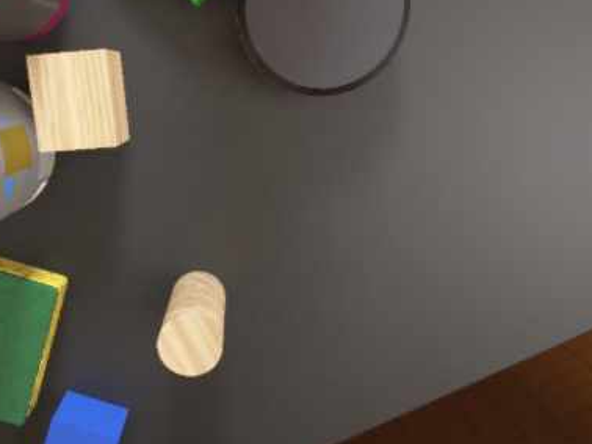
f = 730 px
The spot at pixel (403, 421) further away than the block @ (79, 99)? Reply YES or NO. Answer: YES
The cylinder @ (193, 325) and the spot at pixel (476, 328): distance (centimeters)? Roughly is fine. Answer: 18 centimetres
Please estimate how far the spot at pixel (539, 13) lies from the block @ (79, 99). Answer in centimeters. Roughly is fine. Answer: 25 centimetres
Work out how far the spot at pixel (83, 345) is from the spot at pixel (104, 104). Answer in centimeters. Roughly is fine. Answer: 15 centimetres
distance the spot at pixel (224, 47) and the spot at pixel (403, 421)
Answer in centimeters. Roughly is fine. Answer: 68 centimetres
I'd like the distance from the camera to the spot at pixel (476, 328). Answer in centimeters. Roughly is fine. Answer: 44 centimetres
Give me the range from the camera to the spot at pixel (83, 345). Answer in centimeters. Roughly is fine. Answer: 42 centimetres
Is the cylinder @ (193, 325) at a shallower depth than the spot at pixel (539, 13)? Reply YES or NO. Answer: YES
